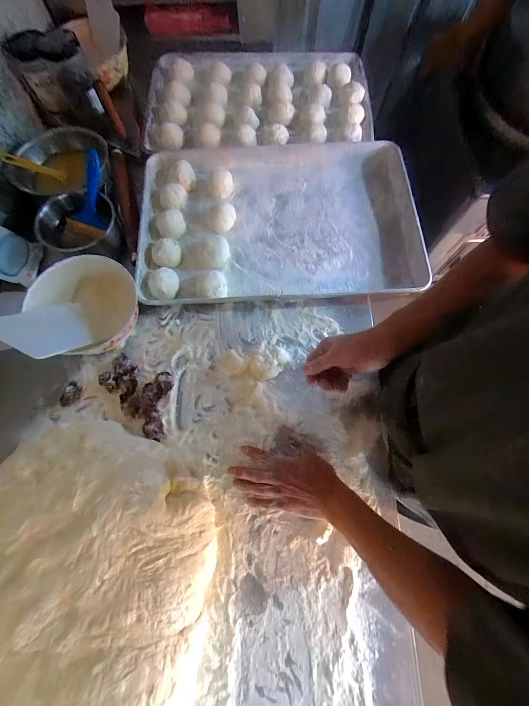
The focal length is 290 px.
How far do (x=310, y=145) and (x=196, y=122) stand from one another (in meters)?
0.322

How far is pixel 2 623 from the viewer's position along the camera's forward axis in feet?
1.337

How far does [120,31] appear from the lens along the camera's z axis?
0.851m

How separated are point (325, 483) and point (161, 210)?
0.685 meters

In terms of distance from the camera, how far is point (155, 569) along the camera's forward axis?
0.429 metres

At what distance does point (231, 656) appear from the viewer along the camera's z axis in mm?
440

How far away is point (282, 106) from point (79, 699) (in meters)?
1.185

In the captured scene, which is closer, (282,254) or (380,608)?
(380,608)

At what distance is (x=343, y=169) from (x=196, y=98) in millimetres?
460

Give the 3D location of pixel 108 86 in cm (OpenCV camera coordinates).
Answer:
(-42.9, -73.5, 81.2)

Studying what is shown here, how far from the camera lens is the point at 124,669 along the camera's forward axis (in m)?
0.385

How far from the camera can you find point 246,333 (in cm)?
60.7

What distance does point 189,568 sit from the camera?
0.442 metres

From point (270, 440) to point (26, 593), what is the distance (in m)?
0.406

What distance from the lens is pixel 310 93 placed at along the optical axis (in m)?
0.776

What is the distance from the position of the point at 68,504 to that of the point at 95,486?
0.042 meters

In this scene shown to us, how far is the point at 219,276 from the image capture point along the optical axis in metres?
0.624

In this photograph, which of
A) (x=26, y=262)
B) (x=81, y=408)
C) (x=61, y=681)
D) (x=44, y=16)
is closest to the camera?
(x=61, y=681)

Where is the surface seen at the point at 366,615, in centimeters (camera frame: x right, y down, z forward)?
(15.8, 40.6, 45.6)

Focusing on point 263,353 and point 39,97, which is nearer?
point 263,353

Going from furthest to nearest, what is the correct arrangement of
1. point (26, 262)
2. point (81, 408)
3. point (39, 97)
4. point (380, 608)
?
point (39, 97)
point (26, 262)
point (81, 408)
point (380, 608)

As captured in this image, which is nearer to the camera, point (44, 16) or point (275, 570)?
point (275, 570)

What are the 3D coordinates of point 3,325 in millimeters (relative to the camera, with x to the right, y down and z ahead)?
(-437, -46, 493)
